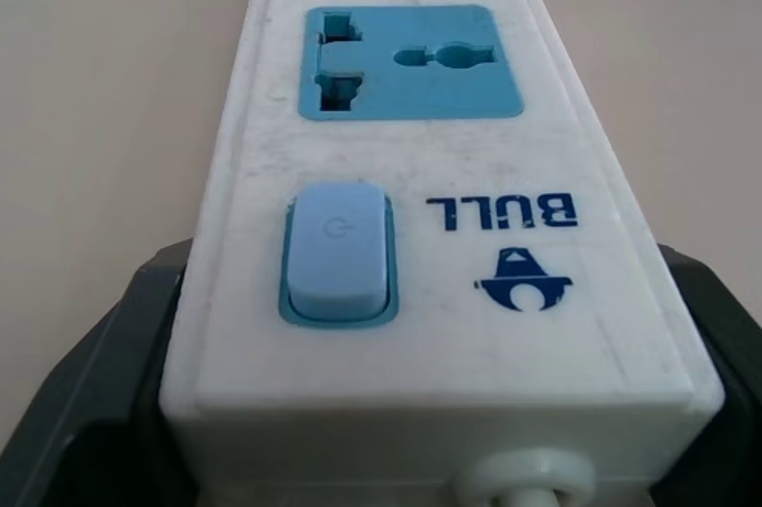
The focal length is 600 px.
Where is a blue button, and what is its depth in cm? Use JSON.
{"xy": [337, 241], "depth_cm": 6.5}
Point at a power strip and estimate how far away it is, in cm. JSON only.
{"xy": [432, 315], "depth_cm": 6.3}
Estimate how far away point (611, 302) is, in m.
0.063
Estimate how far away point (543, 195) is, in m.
0.072
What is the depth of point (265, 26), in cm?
10.1
